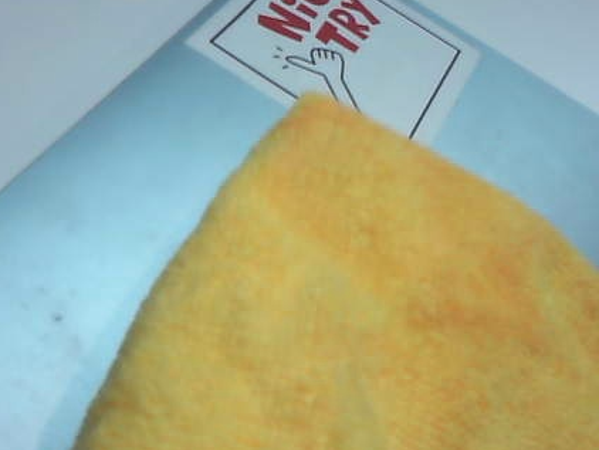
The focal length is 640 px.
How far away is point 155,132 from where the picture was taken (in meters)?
0.20

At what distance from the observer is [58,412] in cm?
14.3

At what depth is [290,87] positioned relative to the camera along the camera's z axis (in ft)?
0.74

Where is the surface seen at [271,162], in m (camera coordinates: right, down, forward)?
(-0.008, -0.018, 0.184)

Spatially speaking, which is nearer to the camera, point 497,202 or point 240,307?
point 240,307

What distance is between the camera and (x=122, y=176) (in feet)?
0.60

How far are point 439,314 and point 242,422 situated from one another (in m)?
0.06

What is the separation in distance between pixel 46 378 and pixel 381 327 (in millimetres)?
80

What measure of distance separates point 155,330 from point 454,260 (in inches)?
3.24

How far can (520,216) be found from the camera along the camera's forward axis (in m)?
0.19

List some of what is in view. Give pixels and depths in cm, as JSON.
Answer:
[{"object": "white sticker", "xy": [327, 37], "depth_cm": 24.9}]

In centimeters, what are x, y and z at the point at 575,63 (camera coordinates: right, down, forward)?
(14.0, -8.2, 33.6)

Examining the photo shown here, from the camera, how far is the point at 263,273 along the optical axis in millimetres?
158

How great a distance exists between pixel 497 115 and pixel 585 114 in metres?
0.05

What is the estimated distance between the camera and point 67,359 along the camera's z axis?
5.92 inches

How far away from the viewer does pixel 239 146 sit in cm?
20.4

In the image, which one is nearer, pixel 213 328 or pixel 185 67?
pixel 213 328

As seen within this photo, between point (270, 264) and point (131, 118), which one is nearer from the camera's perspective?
point (270, 264)
